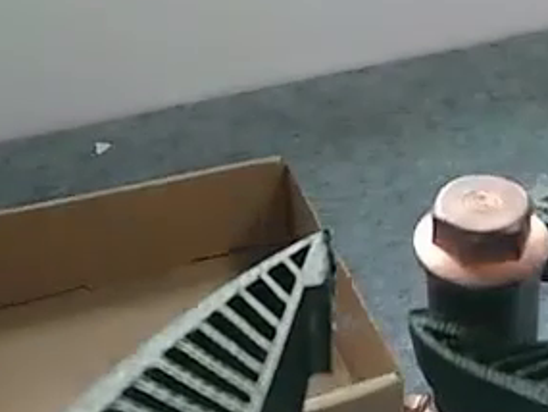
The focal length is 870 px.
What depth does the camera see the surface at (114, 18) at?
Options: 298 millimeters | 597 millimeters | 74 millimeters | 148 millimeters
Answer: 597 millimeters
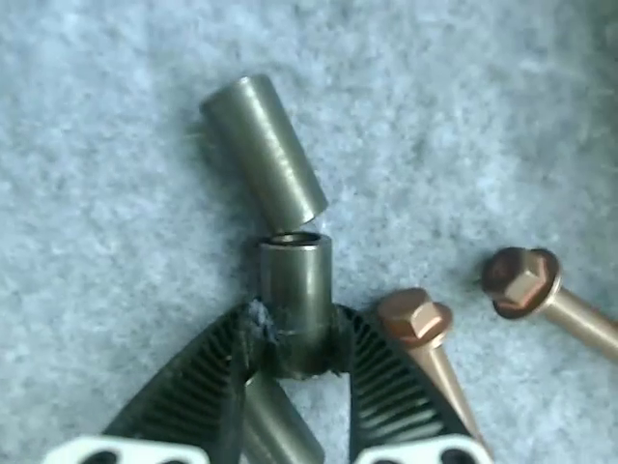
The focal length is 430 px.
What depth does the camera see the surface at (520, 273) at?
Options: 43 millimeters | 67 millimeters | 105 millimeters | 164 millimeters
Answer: 105 millimeters
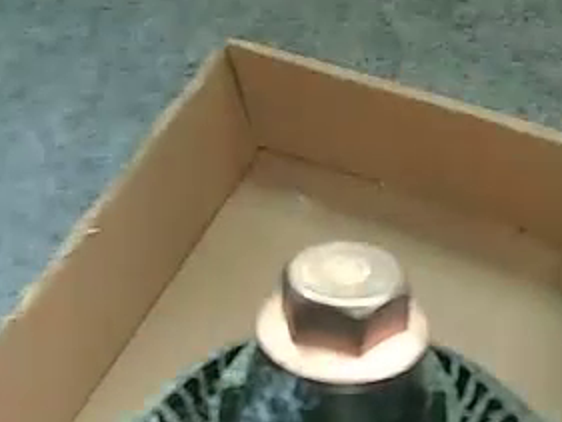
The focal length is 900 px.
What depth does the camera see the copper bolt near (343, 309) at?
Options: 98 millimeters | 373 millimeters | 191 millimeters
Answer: 98 millimeters
